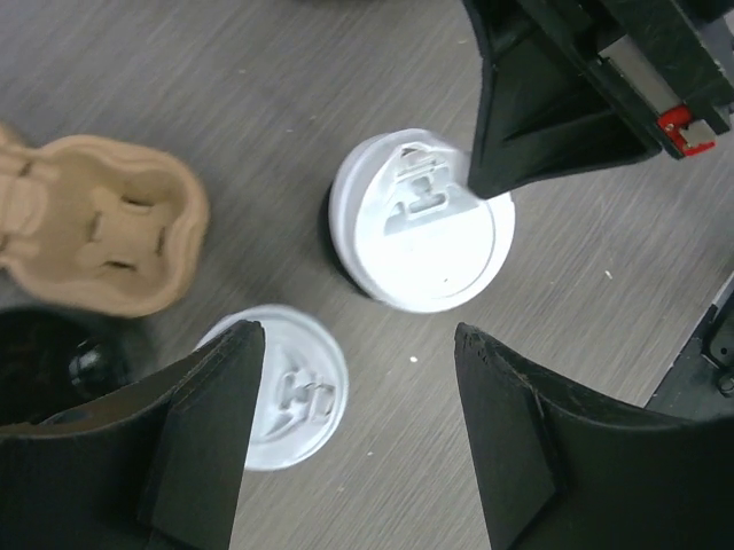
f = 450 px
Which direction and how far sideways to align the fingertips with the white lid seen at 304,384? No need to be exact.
Left: 3 cm
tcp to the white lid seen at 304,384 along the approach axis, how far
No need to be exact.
~3 cm
